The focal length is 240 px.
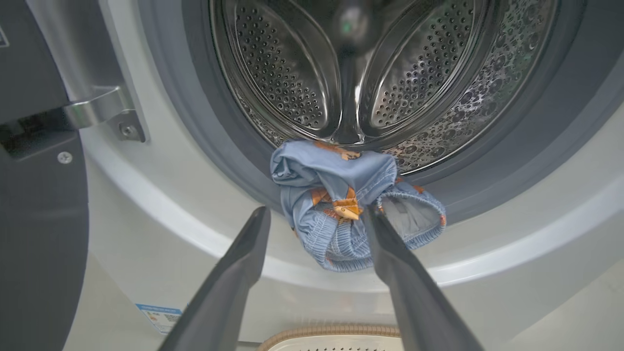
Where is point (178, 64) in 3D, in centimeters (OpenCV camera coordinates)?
(-7.8, -6.1, 14.1)

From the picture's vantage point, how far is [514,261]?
0.204m

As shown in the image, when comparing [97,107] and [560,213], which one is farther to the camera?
[560,213]

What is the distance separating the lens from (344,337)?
26.7 cm

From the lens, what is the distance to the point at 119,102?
14.6 centimetres

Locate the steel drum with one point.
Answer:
(292,73)

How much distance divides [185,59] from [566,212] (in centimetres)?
30.6

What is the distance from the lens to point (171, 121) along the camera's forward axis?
0.161 m

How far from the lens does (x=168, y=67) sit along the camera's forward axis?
0.141m

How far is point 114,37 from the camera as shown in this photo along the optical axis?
0.131m

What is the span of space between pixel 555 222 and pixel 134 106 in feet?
1.086

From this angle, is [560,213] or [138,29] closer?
[138,29]

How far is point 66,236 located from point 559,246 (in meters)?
0.354

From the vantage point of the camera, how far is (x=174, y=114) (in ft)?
0.519

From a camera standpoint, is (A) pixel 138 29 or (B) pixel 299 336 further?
(B) pixel 299 336

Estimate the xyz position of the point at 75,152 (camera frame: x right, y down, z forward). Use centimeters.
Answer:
(-13.2, -0.8, 13.1)

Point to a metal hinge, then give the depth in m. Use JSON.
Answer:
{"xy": [102, 109], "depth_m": 0.137}

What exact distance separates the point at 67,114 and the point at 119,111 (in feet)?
0.086

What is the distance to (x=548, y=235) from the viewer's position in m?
0.194
